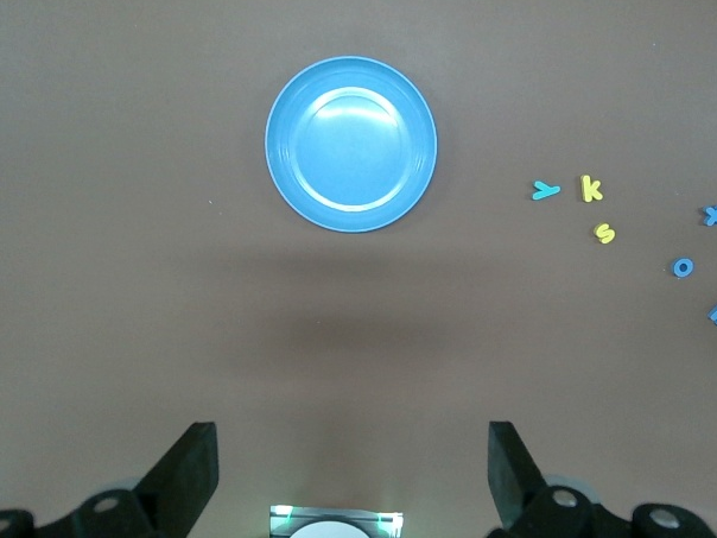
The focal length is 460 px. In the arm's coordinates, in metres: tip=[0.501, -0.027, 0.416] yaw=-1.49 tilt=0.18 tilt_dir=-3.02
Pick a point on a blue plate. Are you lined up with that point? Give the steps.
Blue plate: pixel (351, 140)
Where the gripper would land: (372, 222)
Error right in the image ≈ -0.022 m
Error up in the image ≈ 0.095 m
Image right, in the arm's axes = (cos(yaw), sin(yaw)) = (cos(-1.49), sin(-1.49)) = (0.081, -0.997)
Image up, in the arm's axes = (-sin(yaw), cos(yaw)) = (0.997, 0.081)
Move = error right × image right + error up × image up = -0.022 × (0.081, -0.997) + 0.095 × (0.997, 0.081) = (0.093, 0.030) m
Goal = tip + move = (0.501, -0.027) + (0.093, 0.030) = (0.594, 0.003) m
Distance to move = √(0.093² + 0.030²) = 0.098 m
Lined up (within 0.02 m)? 0.098 ≥ 0.02, so no
